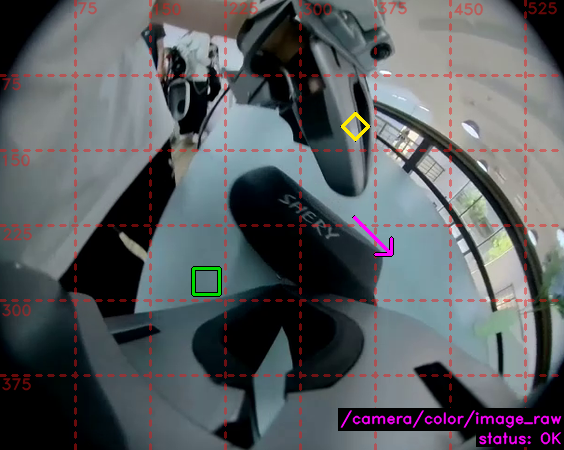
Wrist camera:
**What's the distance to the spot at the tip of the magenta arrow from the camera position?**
176 millimeters.

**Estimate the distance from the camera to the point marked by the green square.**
105 millimeters.

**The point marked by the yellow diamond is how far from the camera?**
64 millimeters.

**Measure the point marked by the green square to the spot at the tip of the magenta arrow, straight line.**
236 millimeters.

